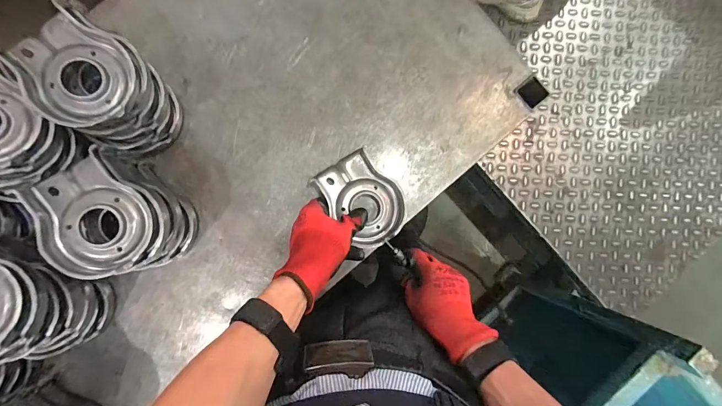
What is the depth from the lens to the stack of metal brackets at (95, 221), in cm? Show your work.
Edges: (44, 259), (165, 186)
True span parallel to the image plane ≈ 17.0 cm
Span in the image = sqrt((165 - 44)^2 + (259 - 186)^2) = 141 px
Focal length ≈ 340 px
Distance from the camera = focal length * true span / span in the image = 340 * 17.0 / 141 = 41.0 cm
